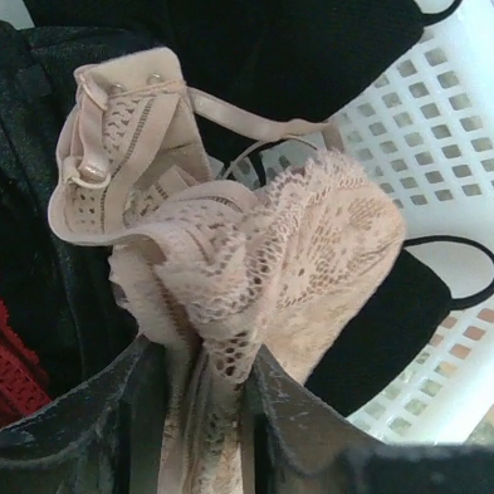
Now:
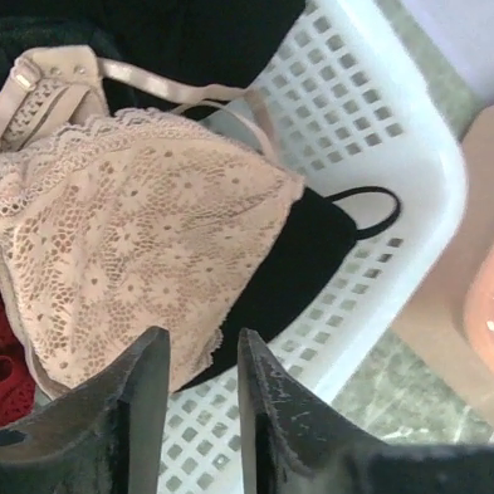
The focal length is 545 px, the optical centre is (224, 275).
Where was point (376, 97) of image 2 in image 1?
[487, 146]
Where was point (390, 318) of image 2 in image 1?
[484, 409]
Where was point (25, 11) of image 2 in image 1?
[70, 19]
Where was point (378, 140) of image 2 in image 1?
[479, 191]
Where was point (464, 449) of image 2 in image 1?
on the gripper
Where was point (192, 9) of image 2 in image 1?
[281, 26]
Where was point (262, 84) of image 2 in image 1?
[343, 112]
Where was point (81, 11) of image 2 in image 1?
[144, 24]
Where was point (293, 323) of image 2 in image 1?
[369, 402]
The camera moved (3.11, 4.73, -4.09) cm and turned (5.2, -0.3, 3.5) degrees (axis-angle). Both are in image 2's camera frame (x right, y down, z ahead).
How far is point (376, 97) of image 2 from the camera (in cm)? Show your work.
Match in image 1: (487, 146)
Lens distortion: small
Without the rotation = (487, 146) rotated by (-5.2, 0.3, -3.5) degrees = (479, 181)
Parallax in x = 479 - 376 = 103 px
Pixels from centre = 479 - 224 = 255 px
Depth = (focal length * move right - pixels from centre * move ahead) / parallax = (545 * 3.11 - 255 * (-4.09)) / 103 = (1694.95 - (-1042.95)) / 103 = 2737.9 / 103 = 26.6 cm
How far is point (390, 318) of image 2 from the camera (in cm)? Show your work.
Match in image 1: (484, 409)
Lens distortion: small
Without the rotation = (484, 409) rotated by (-5.2, 0.3, -3.5) degrees = (504, 446)
Parallax in y = 446 - 318 = 128 px
Pixels from centre = 446 - 275 = 171 px
Depth = (focal length * move down - pixels from centre * move ahead) / parallax = (545 * 4.73 - 171 * (-4.09)) / 128 = (2577.85 - (-699.39)) / 128 = 3277.24 / 128 = 25.6 cm
